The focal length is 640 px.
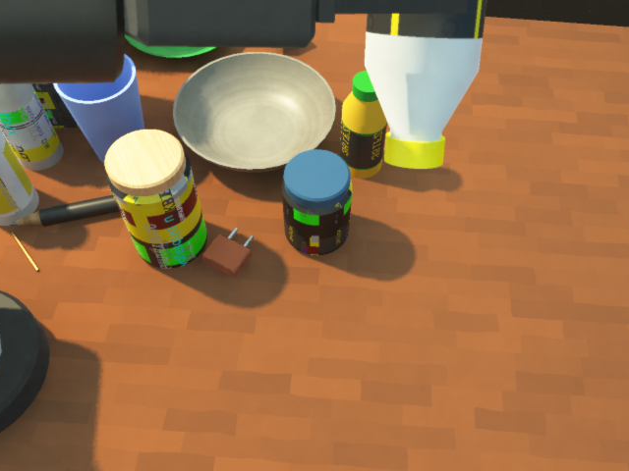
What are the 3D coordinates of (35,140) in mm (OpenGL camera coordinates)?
(-288, 98, -683)

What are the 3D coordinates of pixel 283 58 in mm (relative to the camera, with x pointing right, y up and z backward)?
(-36, 208, -756)

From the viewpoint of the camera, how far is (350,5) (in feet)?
0.74

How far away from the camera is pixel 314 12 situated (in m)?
0.22

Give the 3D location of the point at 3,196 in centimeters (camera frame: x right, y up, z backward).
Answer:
(-30.2, 3.8, -64.2)

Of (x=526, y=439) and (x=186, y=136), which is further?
(x=186, y=136)

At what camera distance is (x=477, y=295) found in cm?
63.0

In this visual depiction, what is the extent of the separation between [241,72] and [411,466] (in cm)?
48.0

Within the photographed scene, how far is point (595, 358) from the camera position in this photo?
593mm

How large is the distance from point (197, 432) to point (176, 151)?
0.793 ft

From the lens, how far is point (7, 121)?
0.65 metres

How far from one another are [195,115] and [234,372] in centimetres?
30.5

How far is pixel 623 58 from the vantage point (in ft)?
2.70

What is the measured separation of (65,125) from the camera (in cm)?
74.6

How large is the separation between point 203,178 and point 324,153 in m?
0.17

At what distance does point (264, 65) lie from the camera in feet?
2.51

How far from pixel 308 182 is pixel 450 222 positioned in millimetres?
180

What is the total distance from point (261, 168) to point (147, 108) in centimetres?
19.5

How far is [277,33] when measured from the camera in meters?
0.21
